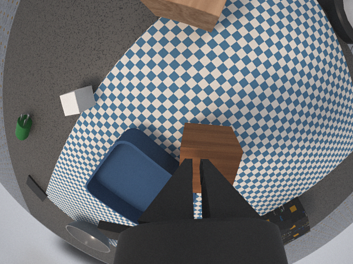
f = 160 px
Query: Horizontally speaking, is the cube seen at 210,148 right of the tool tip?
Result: yes
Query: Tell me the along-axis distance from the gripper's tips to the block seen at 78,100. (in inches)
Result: roughly 1.9in
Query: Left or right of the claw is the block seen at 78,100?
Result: left
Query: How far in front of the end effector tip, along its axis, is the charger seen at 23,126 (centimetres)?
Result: roughly 5.9cm
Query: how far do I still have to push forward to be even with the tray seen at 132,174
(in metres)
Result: roughly 0.054m
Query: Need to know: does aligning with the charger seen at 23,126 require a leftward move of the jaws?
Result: yes
